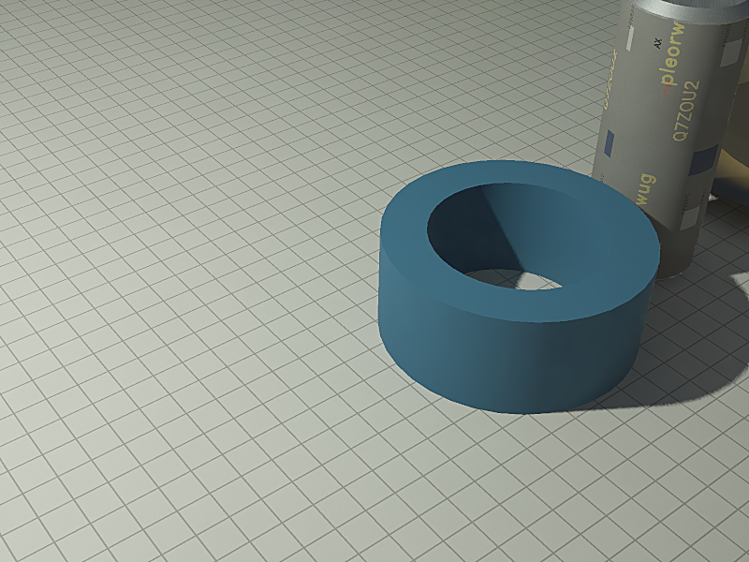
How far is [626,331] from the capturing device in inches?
15.91

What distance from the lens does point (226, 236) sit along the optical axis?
501mm

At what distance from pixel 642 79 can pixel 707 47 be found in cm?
2.8

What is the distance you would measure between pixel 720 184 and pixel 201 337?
0.27 metres

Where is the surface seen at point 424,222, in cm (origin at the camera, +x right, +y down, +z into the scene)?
(2.1, -2.4, 43.0)

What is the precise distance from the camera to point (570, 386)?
1.326 ft

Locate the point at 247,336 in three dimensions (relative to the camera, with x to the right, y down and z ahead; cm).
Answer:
(-5.5, 2.4, 44.4)

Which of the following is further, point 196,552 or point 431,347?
point 431,347

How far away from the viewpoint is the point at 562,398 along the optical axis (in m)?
0.41

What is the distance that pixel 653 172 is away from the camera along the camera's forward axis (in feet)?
1.44

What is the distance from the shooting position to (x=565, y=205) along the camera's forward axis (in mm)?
452

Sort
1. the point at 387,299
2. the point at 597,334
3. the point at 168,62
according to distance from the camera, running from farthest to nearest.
1. the point at 168,62
2. the point at 387,299
3. the point at 597,334

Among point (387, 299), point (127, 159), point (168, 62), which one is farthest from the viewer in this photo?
point (168, 62)

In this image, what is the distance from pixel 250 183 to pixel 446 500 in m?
0.23

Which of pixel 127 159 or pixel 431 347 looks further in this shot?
pixel 127 159

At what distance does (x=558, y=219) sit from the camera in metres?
0.46

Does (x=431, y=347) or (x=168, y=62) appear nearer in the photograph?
(x=431, y=347)

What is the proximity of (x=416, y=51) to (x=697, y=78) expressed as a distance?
28.4 cm

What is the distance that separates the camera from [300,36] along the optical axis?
2.236ft

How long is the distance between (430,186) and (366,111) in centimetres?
16.4

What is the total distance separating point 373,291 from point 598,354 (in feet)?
0.38

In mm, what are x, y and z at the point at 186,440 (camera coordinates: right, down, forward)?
(-72, 61, 395)

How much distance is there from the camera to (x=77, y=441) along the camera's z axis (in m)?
0.39
